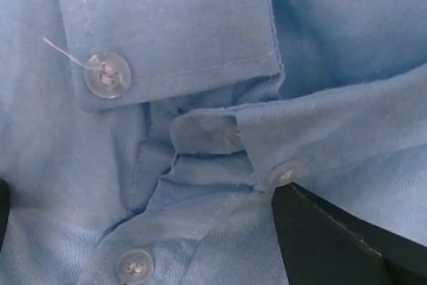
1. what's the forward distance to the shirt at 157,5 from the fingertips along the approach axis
0.9 inches.
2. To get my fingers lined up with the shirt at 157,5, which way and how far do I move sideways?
0.2 inches right, more or less.
